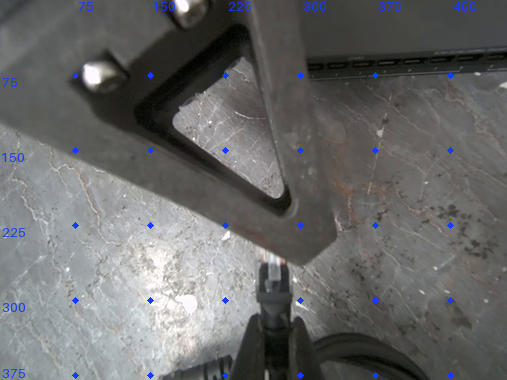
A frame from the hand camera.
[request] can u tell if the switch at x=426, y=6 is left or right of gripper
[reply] Right
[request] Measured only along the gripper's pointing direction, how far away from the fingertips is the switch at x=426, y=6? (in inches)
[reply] 4.3 in
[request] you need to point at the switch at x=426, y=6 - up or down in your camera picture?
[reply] Up
